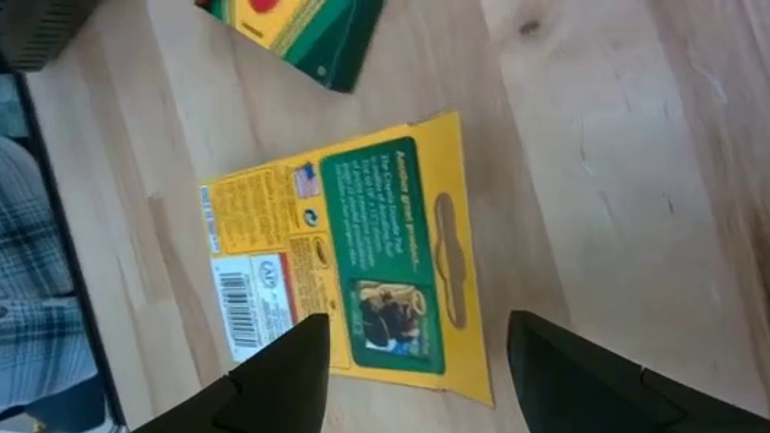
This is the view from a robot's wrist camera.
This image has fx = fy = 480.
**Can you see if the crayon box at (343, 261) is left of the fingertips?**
yes

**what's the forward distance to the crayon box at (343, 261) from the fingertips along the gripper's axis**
3.6 centimetres

